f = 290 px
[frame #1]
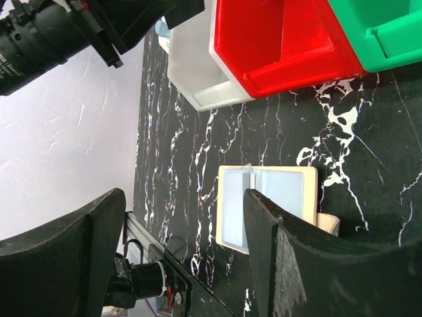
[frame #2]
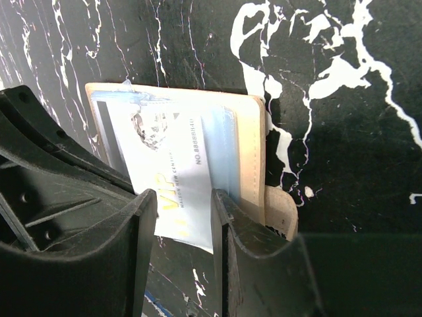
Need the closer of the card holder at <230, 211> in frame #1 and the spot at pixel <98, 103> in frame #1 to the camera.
the card holder at <230, 211> in frame #1
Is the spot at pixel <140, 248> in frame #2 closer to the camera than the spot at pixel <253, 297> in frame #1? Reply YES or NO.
YES
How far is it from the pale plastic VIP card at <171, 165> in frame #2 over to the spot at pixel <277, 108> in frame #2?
75 millimeters
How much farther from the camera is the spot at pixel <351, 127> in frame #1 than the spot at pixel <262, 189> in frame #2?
110 millimeters
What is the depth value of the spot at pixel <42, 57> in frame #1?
261 millimeters
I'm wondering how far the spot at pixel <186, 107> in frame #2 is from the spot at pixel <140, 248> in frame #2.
67 millimeters
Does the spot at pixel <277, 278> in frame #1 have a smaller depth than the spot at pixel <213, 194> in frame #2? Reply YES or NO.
YES
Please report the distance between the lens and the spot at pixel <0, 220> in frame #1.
655 millimeters
